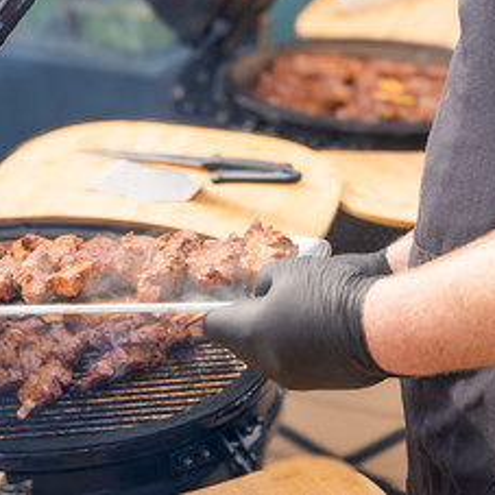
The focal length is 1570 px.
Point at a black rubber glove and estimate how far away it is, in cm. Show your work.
Position in the image: (302, 326)
Endpoints: (208, 312), (363, 336)
Span in the image = √((363 - 208)² + (336 - 312)²) = 157 px
True span ≈ 12.8 cm
Distance = focal length × true span / span in the image = 1570 × 12.8 / 157 = 128.0 cm
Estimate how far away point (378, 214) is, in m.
1.935
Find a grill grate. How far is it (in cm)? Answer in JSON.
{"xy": [49, 419], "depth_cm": 150.0}
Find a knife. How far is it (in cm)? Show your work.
Position in the image: (214, 166)
Endpoints: (83, 151), (302, 177)
Span in the image = √((302 - 83)² + (177 - 151)²) = 221 px
True span ≈ 27.8 cm
Distance = focal length × true span / span in the image = 1570 × 27.8 / 221 = 197.5 cm
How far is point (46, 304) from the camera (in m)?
1.566
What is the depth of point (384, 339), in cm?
121.1
